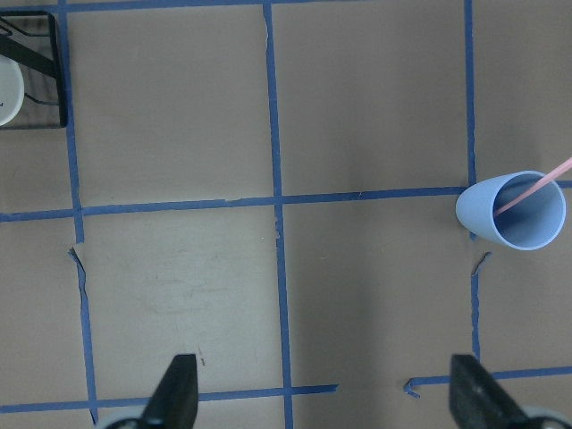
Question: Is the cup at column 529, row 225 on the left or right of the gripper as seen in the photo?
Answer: Right.

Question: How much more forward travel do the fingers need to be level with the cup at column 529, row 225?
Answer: 29.7 centimetres.

